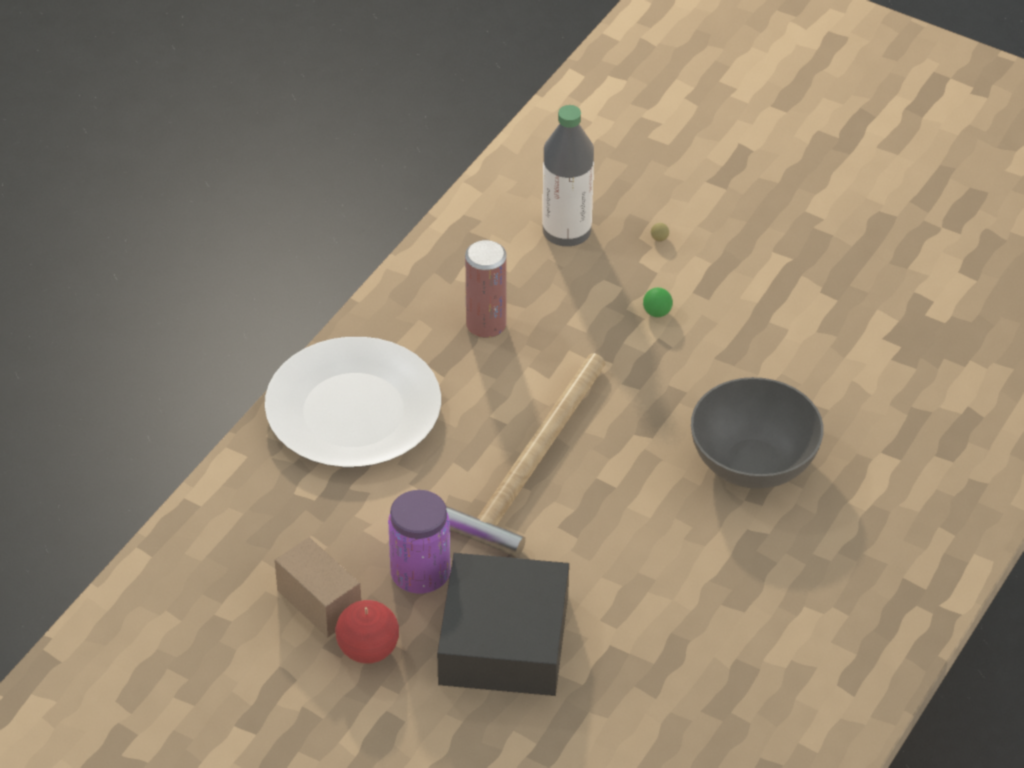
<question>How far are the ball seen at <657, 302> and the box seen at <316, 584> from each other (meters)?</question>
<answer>Roughly 0.65m.</answer>
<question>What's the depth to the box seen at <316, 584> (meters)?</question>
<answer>That's 3.30m.</answer>
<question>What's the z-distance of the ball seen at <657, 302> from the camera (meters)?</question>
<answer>Looks like 3.66m.</answer>
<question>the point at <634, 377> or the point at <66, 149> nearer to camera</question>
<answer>The point at <634, 377> is closer to the camera.</answer>
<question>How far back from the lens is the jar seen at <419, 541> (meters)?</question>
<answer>I'd estimate 3.29m.</answer>
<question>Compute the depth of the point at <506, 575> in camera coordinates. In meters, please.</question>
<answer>It's roughly 3.31m from the lens.</answer>
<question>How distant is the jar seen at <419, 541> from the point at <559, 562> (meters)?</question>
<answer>Roughly 0.17m.</answer>
